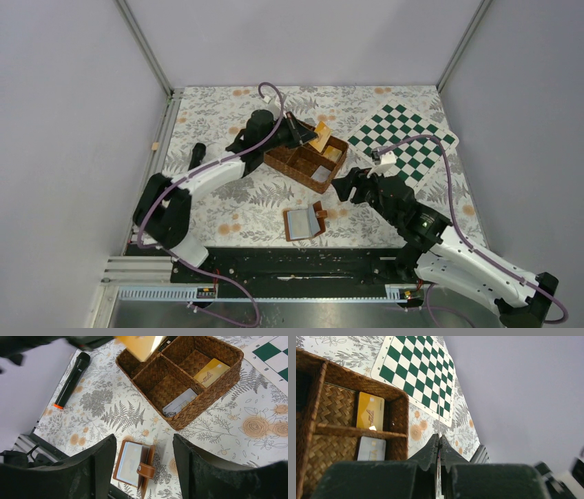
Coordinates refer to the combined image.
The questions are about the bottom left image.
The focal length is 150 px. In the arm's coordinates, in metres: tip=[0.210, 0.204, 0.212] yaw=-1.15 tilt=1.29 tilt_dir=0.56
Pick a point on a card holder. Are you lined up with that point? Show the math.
Card holder: at (134, 463)
Going straight down, the gripper lands at: (187, 459)
Gap right in the picture ~ -0.127 m
Gap up in the picture ~ -0.004 m
Picture right, in the arm's axes = (cos(yaw), sin(yaw)) = (cos(-1.15), sin(-1.15)) = (0.408, -0.913)
Picture up, in the arm's axes = (-sin(yaw), cos(yaw)) = (0.913, 0.408)
Move = gap right * picture right + gap up * picture up = -0.127 * (0.408, -0.913) + (-0.004) * (0.913, 0.408) = (-0.055, 0.114) m
New position = tip + move = (0.210, 0.204) + (-0.055, 0.114) = (0.155, 0.318) m
Distance to move = sqrt((-0.055)**2 + 0.114**2) = 0.127 m
Lined up (within 0.02 m)? 0.127 >= 0.02, so no
